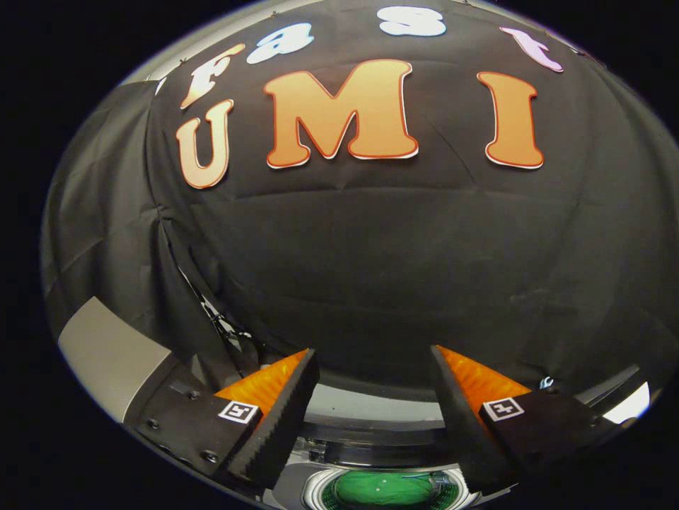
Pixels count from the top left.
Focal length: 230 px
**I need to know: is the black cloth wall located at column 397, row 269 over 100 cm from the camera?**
no

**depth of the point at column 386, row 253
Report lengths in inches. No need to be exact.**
roughly 22 in

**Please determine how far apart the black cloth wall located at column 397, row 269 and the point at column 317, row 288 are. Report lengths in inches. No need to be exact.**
roughly 10 in

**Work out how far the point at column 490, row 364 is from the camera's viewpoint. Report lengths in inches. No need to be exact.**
roughly 24 in

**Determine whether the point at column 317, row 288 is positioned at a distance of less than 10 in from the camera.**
no

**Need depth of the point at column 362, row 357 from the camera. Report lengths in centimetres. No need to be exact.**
roughly 75 cm

